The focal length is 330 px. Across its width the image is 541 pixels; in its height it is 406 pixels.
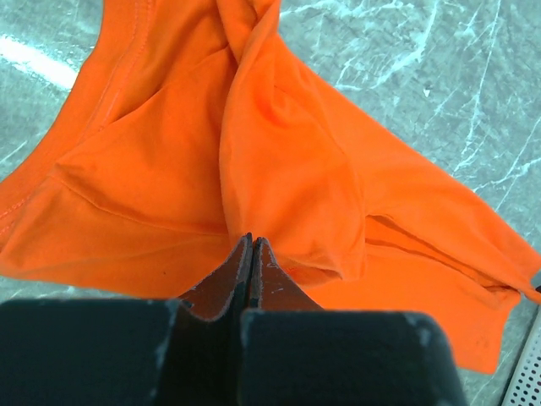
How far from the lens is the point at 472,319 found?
44.3 cm

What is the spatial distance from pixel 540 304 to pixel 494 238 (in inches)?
7.00

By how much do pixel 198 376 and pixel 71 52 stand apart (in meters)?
0.234

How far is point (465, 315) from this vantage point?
434 millimetres

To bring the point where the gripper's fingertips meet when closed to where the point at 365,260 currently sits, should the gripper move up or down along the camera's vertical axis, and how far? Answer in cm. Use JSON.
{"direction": "down", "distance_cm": 3.9}

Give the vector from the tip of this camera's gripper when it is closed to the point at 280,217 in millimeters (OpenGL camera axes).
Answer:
(15, 8, -113)

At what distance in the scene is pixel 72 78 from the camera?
21.2 cm

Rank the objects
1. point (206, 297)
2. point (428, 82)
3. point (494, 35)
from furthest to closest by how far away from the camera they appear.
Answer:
point (494, 35), point (428, 82), point (206, 297)

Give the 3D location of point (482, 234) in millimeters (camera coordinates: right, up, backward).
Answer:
(275, -38, -424)

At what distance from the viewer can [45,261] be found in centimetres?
20.2

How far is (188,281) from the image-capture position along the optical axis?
0.262 metres

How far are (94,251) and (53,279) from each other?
0.103 ft

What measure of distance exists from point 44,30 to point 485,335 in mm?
591

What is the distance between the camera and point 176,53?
0.229m

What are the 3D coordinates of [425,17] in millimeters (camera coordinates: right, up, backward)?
(163, 195, -340)

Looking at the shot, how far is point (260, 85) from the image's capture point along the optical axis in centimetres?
25.1

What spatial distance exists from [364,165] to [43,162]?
253mm

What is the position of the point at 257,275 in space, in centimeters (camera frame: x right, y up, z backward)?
(-0.4, -2.1, -9.9)

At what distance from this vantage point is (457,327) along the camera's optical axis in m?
0.433

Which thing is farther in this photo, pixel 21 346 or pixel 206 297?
pixel 206 297

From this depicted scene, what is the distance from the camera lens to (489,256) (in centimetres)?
42.8

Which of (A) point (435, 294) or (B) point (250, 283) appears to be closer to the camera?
(B) point (250, 283)

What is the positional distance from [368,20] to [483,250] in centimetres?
31.7

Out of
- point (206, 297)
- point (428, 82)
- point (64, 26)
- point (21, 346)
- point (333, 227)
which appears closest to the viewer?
point (21, 346)

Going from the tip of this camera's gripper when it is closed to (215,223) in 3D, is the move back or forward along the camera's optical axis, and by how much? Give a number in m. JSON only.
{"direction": "forward", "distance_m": 0.110}

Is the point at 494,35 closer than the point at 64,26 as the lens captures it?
No

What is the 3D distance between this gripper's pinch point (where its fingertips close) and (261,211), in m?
0.108
